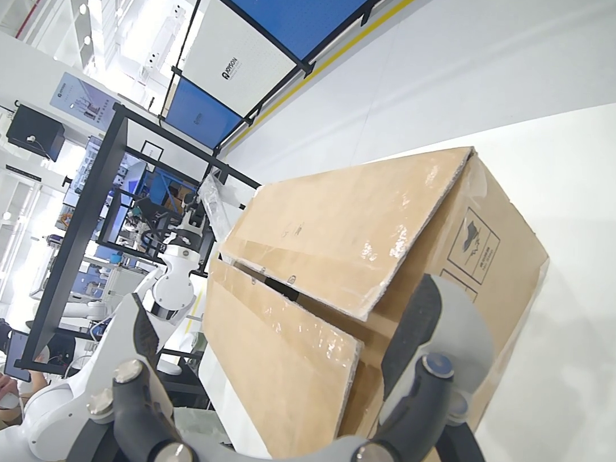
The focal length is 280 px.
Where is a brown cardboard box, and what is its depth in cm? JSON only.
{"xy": [355, 237], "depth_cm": 18.3}
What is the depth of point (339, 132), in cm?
189.0
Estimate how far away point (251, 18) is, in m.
2.345
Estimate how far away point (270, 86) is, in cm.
305.9
